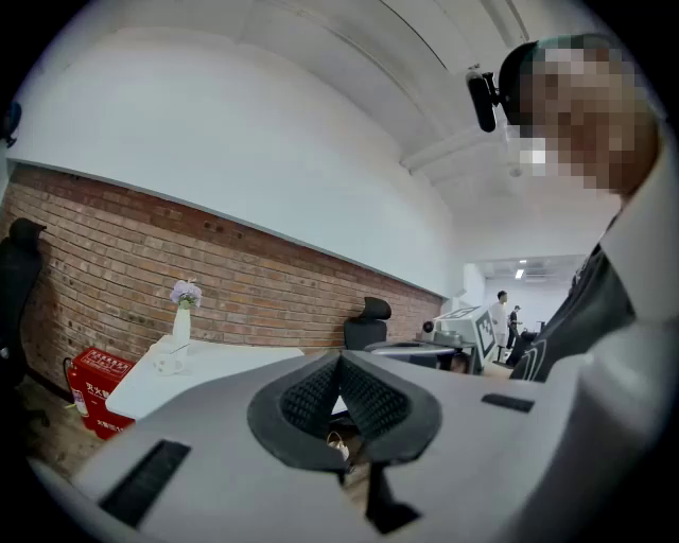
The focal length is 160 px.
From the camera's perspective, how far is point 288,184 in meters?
0.875

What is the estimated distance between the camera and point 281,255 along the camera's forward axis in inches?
38.96

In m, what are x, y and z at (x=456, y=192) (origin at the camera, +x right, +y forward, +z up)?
(1.937, 2.167, 1.321)

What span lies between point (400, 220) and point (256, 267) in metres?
1.407

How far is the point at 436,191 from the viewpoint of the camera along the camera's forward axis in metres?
2.284

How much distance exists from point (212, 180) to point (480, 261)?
11.706 ft

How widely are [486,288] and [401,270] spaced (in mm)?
5939

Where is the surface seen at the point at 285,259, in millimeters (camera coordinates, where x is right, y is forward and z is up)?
(-352, 1006, 80)

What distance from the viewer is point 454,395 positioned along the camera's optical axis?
47mm

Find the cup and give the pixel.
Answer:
[163,361]

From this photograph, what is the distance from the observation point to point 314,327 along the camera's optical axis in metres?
1.114

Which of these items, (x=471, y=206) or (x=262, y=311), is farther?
(x=471, y=206)

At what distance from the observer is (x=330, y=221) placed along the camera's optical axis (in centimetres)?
105.4

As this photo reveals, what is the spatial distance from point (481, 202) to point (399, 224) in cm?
209.0

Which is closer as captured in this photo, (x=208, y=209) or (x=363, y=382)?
(x=363, y=382)

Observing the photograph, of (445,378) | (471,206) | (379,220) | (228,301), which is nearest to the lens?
(445,378)

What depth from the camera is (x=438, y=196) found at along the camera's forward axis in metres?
2.331

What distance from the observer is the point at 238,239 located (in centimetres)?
83.3
